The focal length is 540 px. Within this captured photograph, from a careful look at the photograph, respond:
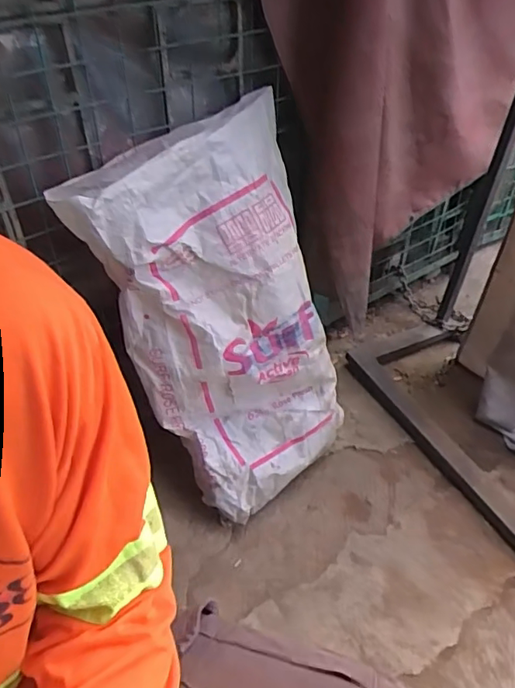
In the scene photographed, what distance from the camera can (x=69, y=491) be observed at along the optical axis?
26.7 centimetres

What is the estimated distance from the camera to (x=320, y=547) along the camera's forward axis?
1.02 m

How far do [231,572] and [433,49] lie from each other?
3.267 feet

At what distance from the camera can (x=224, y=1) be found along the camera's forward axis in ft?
2.62

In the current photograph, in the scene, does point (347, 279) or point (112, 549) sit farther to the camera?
point (347, 279)

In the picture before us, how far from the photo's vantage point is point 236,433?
0.99 meters

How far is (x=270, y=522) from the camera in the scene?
103.8 centimetres

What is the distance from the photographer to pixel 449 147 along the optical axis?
117.5cm

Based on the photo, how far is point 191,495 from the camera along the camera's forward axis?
1.05m

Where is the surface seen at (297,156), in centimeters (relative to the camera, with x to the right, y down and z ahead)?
(7.3, -34.2, 99.1)

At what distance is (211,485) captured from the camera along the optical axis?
0.96 meters

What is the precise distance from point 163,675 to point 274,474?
65.9cm

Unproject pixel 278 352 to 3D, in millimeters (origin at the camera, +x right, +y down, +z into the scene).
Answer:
(36, 14, 924)

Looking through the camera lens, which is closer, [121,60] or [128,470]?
[128,470]

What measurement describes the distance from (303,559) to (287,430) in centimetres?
23.4

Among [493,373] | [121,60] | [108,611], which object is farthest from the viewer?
[493,373]

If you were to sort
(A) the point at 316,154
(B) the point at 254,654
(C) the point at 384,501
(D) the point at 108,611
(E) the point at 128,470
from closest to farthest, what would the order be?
1. (E) the point at 128,470
2. (D) the point at 108,611
3. (B) the point at 254,654
4. (A) the point at 316,154
5. (C) the point at 384,501

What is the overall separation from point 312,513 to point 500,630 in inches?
14.59

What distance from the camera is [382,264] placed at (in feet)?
4.83

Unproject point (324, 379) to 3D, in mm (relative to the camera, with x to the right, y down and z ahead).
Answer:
(127, 67, 1025)

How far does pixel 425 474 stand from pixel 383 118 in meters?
0.71

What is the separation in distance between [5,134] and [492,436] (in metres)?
1.10

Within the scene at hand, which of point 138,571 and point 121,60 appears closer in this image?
point 138,571
